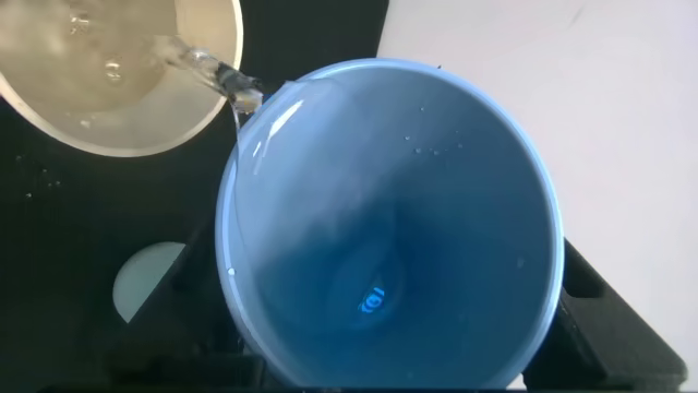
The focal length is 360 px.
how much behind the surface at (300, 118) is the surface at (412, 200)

about 3.1cm

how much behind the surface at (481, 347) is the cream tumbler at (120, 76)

about 7.7cm

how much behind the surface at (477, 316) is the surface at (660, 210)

about 31.2cm

